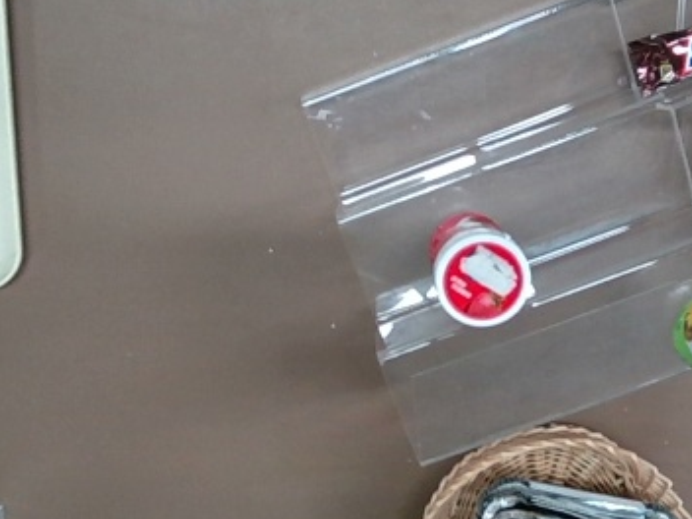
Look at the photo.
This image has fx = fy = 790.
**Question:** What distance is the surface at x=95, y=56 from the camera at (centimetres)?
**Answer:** 56.2 cm

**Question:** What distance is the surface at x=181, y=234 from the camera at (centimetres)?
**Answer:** 58.8 cm

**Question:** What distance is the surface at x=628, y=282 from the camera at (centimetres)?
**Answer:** 55.2 cm

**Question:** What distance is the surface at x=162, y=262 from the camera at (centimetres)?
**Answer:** 59.4 cm

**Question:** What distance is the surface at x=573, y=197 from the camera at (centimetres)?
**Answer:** 56.3 cm

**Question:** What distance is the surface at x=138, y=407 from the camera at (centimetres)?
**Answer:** 62.3 cm

